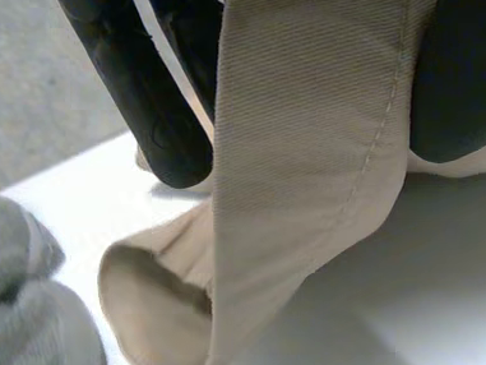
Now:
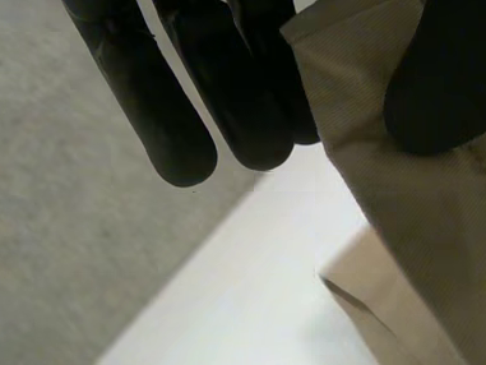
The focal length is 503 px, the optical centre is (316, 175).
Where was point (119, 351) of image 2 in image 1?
[24, 187]
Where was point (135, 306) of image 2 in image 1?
[54, 157]
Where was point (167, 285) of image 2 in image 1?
[91, 149]
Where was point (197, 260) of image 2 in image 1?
[126, 138]
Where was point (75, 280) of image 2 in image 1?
[8, 110]
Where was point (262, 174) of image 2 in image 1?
hidden
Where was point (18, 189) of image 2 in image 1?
out of view
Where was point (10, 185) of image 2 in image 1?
out of view
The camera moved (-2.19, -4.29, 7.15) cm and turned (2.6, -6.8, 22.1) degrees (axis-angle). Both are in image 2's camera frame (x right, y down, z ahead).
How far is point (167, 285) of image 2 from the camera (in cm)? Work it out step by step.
Match in image 1: (91, 149)
Lens distortion: small
Corrected for the turn = (91, 149) rotated by (-2.6, 6.8, -22.1) degrees = (168, 244)
Shift in y = 244 − 285 = -41 px
Pixels from centre = 244 − 175 = 69 px
Depth = (focal length × move down − pixels from centre × move ahead) / shift = (503 × (-4.29) − 69 × 7.15) / (-41) = (-2157.87 − 493.35) / (-41) = -2651.22 / (-41) = 64.7 cm
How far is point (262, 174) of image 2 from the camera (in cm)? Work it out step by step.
Match in image 1: hidden, so can't triangulate
Depth by eye ≈ 68.7 cm
